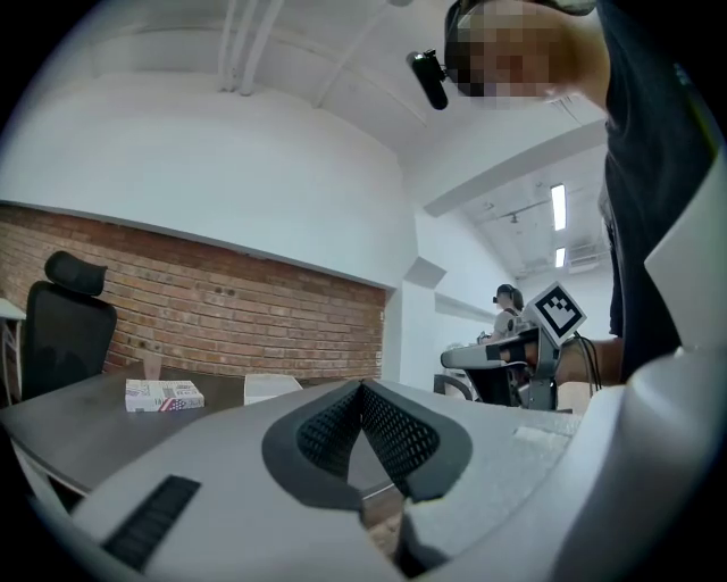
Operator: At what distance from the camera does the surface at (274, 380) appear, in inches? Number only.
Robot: 24.1
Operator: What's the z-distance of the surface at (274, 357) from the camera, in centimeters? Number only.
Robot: 88.1
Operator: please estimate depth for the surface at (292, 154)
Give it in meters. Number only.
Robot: 0.984
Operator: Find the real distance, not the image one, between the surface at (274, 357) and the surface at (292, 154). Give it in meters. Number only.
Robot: 1.375
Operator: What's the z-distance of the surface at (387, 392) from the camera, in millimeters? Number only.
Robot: 86
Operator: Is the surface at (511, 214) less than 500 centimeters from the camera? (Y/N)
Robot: Y.
